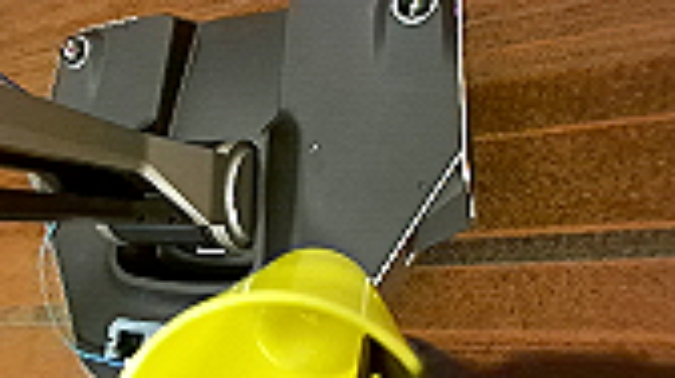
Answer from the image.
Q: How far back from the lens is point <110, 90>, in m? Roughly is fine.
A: 0.56 m.
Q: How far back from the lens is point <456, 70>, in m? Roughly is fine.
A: 0.41 m.
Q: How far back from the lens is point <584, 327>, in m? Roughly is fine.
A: 0.61 m.
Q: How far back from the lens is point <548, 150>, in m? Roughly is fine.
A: 0.63 m.
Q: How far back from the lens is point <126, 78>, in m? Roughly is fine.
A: 0.56 m.
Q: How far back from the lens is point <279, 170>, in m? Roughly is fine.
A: 0.43 m.
